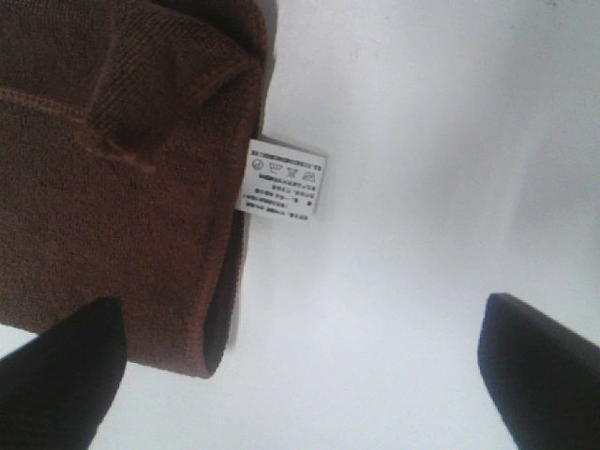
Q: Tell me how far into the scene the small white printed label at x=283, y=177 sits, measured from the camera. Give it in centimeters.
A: 16.0
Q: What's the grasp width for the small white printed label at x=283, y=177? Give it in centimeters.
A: 2.6
